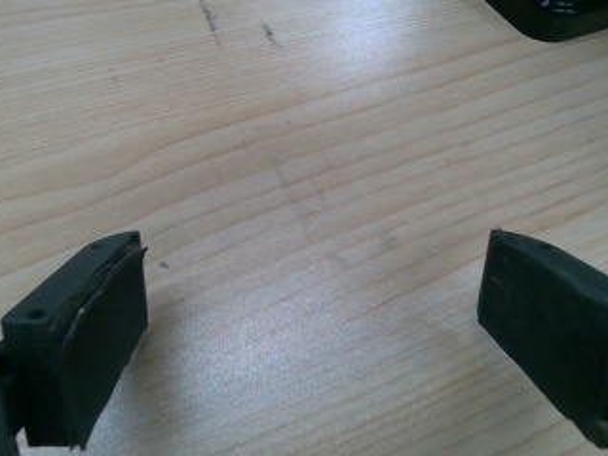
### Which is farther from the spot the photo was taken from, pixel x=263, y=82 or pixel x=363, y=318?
pixel x=263, y=82

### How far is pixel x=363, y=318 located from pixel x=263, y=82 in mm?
~95 mm

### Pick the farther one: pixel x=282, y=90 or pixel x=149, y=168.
pixel x=282, y=90

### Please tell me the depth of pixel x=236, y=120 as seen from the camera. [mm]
~145 mm

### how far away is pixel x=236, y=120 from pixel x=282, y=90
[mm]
~23 mm

